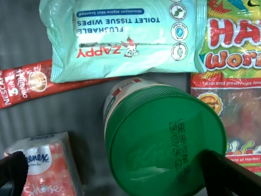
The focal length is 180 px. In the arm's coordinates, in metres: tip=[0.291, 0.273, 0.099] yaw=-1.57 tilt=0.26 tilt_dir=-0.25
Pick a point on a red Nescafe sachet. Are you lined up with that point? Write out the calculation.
Red Nescafe sachet: pixel (12, 86)
Where the gripper would land: (113, 161)
Offset right in the picture: about -0.087 m
Offset up in the picture: about 0.030 m
Picture right, in the arm's axes = (cos(yaw), sin(yaw)) = (cos(-1.57), sin(-1.57)) = (0.001, -1.000)
Picture up, in the arm's axes = (-sin(yaw), cos(yaw)) = (1.000, 0.001)
Move = offset right * picture right + offset up * picture up = -0.087 * (0.001, -1.000) + 0.030 * (1.000, 0.001) = (0.030, 0.087) m
New position = tip + move = (0.291, 0.273) + (0.030, 0.087) = (0.321, 0.360) m
Distance to move = sqrt(0.030^2 + 0.087^2) = 0.092 m
Lined up (within 0.02 m)? 0.092 >= 0.02, so no
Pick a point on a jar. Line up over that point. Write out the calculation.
Jar: pixel (164, 142)
Where the gripper would land: (113, 161)
Offset right in the picture: about 0.024 m
Offset up in the picture: about 0.014 m
Picture right, in the arm's axes = (cos(yaw), sin(yaw)) = (cos(-1.57), sin(-1.57)) = (0.001, -1.000)
Picture up, in the arm's axes = (-sin(yaw), cos(yaw)) = (1.000, 0.001)
Move = offset right * picture right + offset up * picture up = 0.024 * (0.001, -1.000) + 0.014 * (1.000, 0.001) = (0.014, -0.024) m
New position = tip + move = (0.291, 0.273) + (0.014, -0.024) = (0.305, 0.249) m
Distance to move = sqrt(0.014^2 + (-0.024)^2) = 0.028 m
Already lined up (within 0.02 m)? 0.028 >= 0.02, so no
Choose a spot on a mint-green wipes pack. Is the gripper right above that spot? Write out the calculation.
Mint-green wipes pack: pixel (126, 37)
Where the gripper would land: (113, 161)
Offset right in the picture: about 0.011 m
Offset up in the picture: about 0.071 m
Picture right, in the arm's axes = (cos(yaw), sin(yaw)) = (cos(-1.57), sin(-1.57)) = (0.001, -1.000)
Picture up, in the arm's axes = (-sin(yaw), cos(yaw)) = (1.000, 0.001)
Move = offset right * picture right + offset up * picture up = 0.011 * (0.001, -1.000) + 0.071 * (1.000, 0.001) = (0.071, -0.011) m
New position = tip + move = (0.291, 0.273) + (0.071, -0.011) = (0.362, 0.262) m
Distance to move = sqrt(0.071^2 + (-0.011)^2) = 0.072 m
Lined up (within 0.02 m)? 0.072 >= 0.02, so no
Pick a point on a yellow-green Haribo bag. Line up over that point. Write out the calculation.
Yellow-green Haribo bag: pixel (246, 65)
Where the gripper would land: (113, 161)
Offset right in the picture: about 0.114 m
Offset up in the picture: about 0.052 m
Picture right, in the arm's axes = (cos(yaw), sin(yaw)) = (cos(-1.57), sin(-1.57)) = (0.001, -1.000)
Picture up, in the arm's axes = (-sin(yaw), cos(yaw)) = (1.000, 0.001)
Move = offset right * picture right + offset up * picture up = 0.114 * (0.001, -1.000) + 0.052 * (1.000, 0.001) = (0.052, -0.114) m
New position = tip + move = (0.291, 0.273) + (0.052, -0.114) = (0.343, 0.159) m
Distance to move = sqrt(0.052^2 + (-0.114)^2) = 0.125 m
Already lined up (within 0.02 m)? 0.125 >= 0.02, so no
